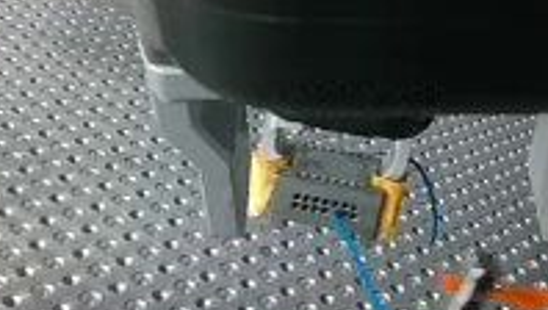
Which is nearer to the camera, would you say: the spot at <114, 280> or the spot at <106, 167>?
The spot at <114, 280>.
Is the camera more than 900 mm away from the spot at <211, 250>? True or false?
False.
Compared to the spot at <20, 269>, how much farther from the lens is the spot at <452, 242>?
105 mm.
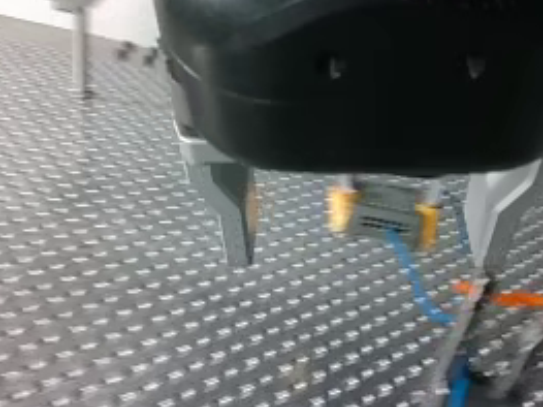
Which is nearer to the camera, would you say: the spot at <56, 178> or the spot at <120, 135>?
The spot at <56, 178>.
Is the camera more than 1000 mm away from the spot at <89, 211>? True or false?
False.
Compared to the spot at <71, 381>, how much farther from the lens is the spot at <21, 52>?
339 mm.
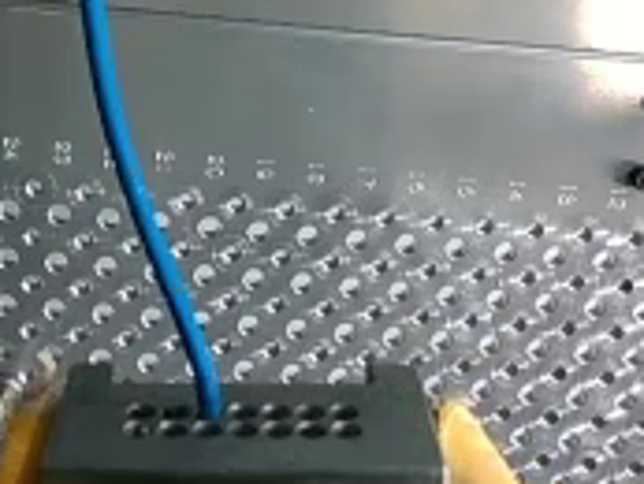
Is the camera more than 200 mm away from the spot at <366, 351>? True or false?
True.
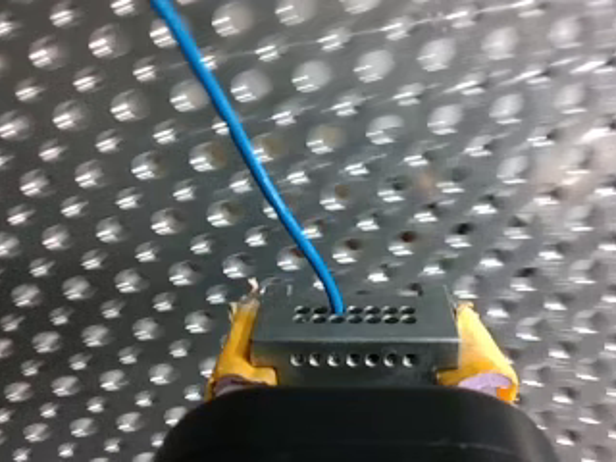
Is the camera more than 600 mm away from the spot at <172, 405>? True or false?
False.
